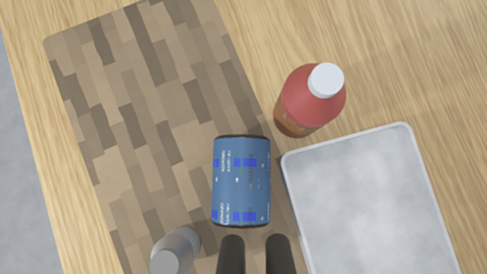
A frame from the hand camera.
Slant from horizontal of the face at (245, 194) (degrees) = 8
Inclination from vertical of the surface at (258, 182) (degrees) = 56
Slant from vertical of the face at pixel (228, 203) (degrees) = 67
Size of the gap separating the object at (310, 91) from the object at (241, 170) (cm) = 2.4
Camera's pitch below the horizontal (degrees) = 83
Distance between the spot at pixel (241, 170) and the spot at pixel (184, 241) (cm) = 10.2
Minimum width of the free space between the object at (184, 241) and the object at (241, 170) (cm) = 3.0
